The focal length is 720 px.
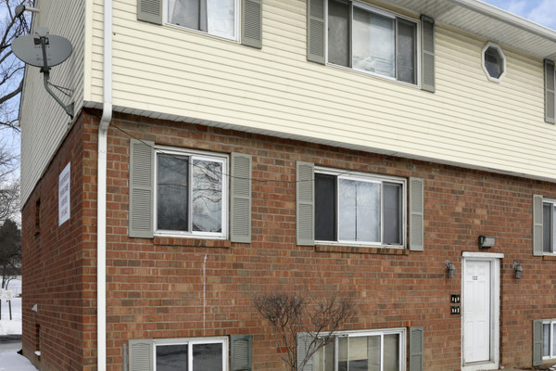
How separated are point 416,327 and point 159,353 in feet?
13.4

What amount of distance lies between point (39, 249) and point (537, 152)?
351 inches

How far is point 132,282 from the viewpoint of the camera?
8.40 m

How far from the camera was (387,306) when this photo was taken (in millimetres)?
10564

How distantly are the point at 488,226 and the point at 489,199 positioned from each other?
458 millimetres

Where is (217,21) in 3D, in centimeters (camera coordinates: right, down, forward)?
(-76, -206, 902)

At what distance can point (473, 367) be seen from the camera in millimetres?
11799

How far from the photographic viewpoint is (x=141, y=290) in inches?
332

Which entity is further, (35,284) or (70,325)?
(35,284)

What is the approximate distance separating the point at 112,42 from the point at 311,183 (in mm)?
3235

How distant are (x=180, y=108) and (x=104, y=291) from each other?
2.21 metres

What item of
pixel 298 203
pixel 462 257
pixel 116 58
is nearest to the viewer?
pixel 116 58

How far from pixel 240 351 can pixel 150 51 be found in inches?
148

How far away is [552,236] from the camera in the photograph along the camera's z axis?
1349 centimetres

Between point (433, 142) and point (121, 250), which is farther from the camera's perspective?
point (433, 142)

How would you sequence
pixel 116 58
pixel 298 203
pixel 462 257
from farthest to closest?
pixel 462 257 → pixel 298 203 → pixel 116 58

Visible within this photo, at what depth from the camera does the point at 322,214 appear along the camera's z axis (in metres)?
10.1

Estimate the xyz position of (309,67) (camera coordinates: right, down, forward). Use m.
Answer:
(0.42, -1.60, 9.70)

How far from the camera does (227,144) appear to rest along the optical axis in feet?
29.8

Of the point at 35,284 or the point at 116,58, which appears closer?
the point at 116,58

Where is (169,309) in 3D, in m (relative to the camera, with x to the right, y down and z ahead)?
(-1.24, 1.42, 8.62)

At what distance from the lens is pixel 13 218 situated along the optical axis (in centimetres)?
5531

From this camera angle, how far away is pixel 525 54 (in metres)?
12.7
